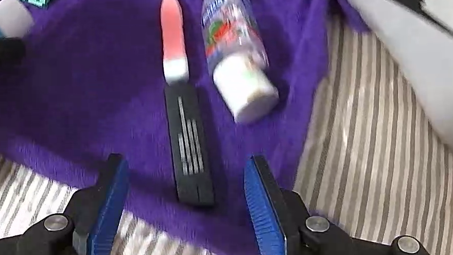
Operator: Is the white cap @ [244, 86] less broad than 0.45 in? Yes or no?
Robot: no
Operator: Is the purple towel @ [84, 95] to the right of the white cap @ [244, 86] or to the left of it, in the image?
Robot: left
